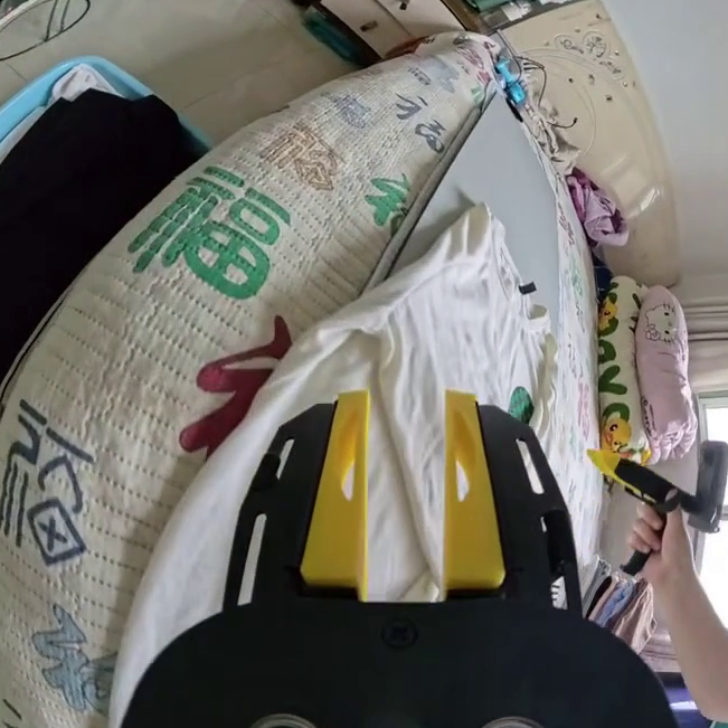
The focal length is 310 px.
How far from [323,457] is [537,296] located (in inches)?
20.68

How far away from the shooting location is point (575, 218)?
1067 millimetres

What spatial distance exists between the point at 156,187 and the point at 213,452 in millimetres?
328

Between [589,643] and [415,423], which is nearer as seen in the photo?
[589,643]

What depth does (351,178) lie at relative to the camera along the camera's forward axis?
0.250m

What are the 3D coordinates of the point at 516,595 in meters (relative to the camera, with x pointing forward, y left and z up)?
(0.049, -0.030, -0.048)

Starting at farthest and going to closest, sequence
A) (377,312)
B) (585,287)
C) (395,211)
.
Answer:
(585,287) > (395,211) > (377,312)

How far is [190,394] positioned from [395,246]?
0.653 feet

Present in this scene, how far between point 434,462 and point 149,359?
207 mm

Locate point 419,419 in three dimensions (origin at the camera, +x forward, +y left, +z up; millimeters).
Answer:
(234, -42, -42)

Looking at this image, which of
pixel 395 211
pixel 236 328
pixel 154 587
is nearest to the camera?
pixel 154 587

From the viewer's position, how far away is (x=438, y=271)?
0.262 meters

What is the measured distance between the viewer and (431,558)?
218 millimetres

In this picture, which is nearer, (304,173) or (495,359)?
(304,173)

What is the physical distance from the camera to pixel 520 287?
1.382 ft

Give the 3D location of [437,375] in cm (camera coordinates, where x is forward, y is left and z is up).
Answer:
(25.7, -6.2, -0.9)

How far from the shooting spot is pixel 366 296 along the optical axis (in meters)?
0.206

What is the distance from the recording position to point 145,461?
0.410ft

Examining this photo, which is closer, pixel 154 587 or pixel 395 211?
pixel 154 587

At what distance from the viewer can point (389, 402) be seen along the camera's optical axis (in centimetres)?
21.6

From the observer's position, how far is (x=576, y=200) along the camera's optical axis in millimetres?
1112

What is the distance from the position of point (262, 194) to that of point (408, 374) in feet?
0.542

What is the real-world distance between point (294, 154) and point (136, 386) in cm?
20.2
